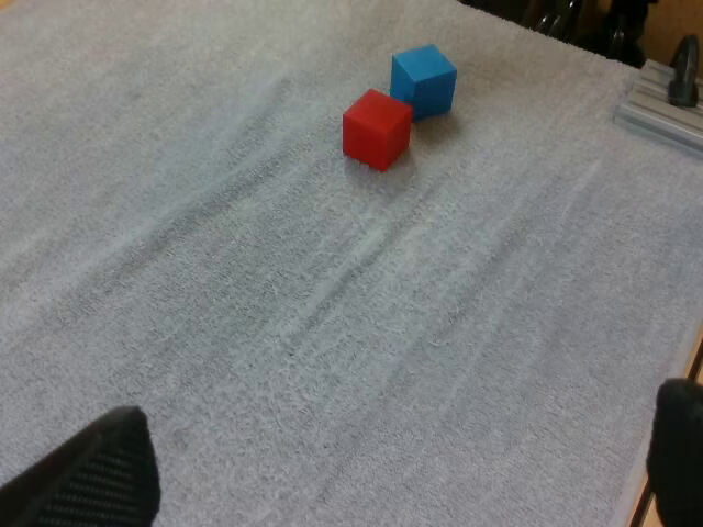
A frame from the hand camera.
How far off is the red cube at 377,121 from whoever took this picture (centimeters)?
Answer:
50.1
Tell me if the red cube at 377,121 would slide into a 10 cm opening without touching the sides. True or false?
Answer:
True
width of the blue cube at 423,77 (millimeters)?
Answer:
58
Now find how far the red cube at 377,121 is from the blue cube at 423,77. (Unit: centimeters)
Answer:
6.3
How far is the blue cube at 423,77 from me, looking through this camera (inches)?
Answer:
20.9
